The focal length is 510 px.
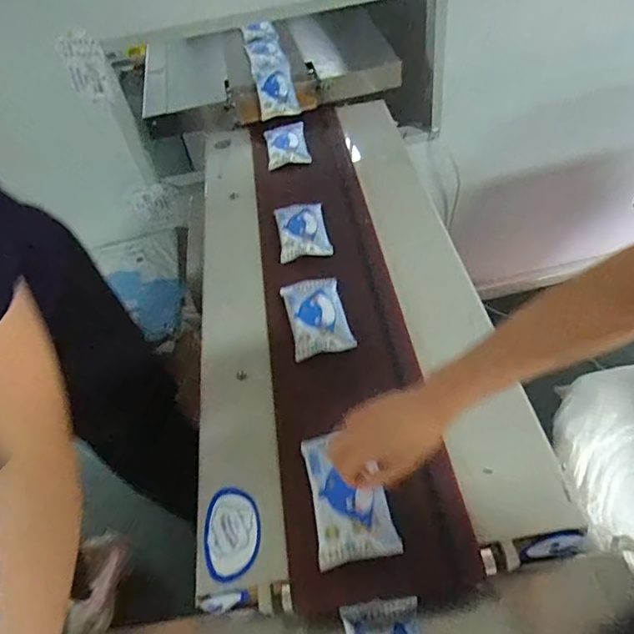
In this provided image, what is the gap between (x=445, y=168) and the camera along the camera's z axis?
140.9 centimetres

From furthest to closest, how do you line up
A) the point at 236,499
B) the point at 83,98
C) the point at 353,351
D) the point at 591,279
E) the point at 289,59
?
the point at 289,59
the point at 83,98
the point at 353,351
the point at 236,499
the point at 591,279

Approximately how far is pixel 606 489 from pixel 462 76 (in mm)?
1051

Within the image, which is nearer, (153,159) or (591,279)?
(591,279)

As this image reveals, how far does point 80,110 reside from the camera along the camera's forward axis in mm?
1133

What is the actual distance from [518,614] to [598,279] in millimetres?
743

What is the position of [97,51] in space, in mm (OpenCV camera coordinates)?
(-447, -540, 1030)

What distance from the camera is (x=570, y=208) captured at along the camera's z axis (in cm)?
159.7

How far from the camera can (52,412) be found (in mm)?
497

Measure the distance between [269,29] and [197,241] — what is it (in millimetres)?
669

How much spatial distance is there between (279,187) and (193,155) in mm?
390

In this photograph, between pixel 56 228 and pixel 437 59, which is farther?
pixel 437 59

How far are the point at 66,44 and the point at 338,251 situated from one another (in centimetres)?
70.2

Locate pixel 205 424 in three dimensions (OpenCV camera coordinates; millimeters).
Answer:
(-147, 141, 666)

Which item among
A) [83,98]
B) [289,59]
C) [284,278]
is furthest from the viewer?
[289,59]

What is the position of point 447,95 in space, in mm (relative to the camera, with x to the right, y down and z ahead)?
(366, -620, 1418)

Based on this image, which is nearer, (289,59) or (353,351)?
(353,351)

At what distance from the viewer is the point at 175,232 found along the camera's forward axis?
4.423 ft

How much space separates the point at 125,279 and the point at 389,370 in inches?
30.40

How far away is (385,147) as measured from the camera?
121.9 centimetres

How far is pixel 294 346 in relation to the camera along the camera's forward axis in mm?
721

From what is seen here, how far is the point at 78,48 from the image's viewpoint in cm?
101.4

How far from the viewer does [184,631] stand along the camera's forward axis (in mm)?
612
